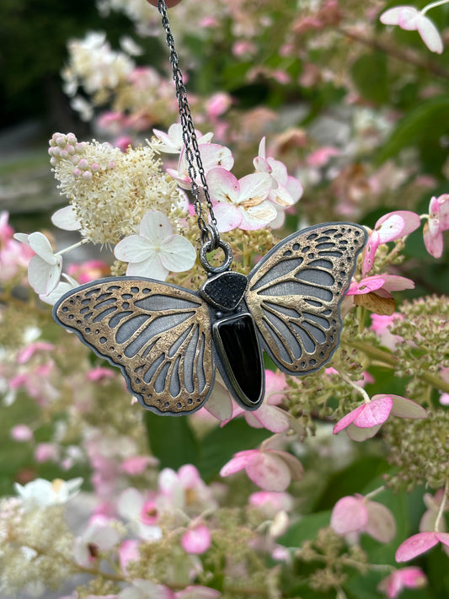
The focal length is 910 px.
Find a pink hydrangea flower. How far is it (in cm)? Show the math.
Pixel: (376, 415)
Edges: (333, 430), (418, 403)
Apparent size = sqrt((418 - 333)**2 + (430 - 403)**2) = 89 px
Real size ~ 2.4 cm
Depth = focal length * real size / apparent size = 910 * 2.4 / 89 = 24.5 cm
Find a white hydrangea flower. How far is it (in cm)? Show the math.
Pixel: (156, 249)
Edges: (115, 247), (195, 252)
Apparent size = sqrt((195 - 115)**2 + (252 - 247)**2) = 80 px
Real size ~ 2.2 cm
Depth = focal length * real size / apparent size = 910 * 2.2 / 80 = 25.0 cm
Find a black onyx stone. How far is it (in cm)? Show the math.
Pixel: (241, 356)
Edges: (230, 316), (253, 405)
Apparent size = sqrt((253 - 230)**2 + (405 - 316)**2) = 92 px
Real size ~ 2.4 cm
Depth = focal length * real size / apparent size = 910 * 2.4 / 92 = 23.7 cm
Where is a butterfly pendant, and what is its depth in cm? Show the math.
Pixel: (220, 321)
Edges: (96, 351), (346, 288)
Apparent size = sqrt((346 - 96)**2 + (351 - 288)**2) = 258 px
Real size ~ 6.8 cm
Depth = focal length * real size / apparent size = 910 * 6.8 / 258 = 24.0 cm
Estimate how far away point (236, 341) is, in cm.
23.8
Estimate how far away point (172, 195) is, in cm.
25.6
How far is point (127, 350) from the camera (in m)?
0.236
